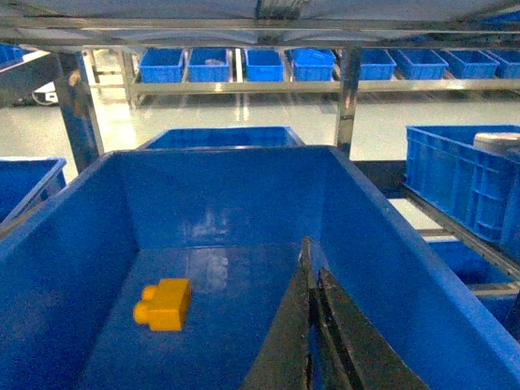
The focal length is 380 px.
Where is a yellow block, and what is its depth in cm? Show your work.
Location: (162, 304)
Opposite edges: (162, 279), (162, 331)
Size in the image = 331 - 279 = 52 px
Actual size ≈ 6.7 cm
Depth = focal length · actual size / size in the image = 380 · 6.7 / 52 = 49.0 cm
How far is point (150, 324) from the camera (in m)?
0.45
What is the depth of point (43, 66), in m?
0.79
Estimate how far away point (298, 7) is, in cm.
35.3
